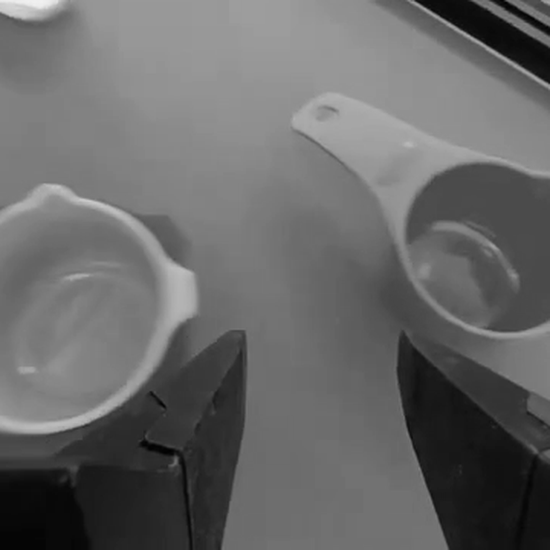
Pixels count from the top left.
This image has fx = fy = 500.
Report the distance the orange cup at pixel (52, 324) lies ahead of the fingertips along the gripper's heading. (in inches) 3.2 inches
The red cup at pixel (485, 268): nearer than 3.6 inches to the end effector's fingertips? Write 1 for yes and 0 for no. 0
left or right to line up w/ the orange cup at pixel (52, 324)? left
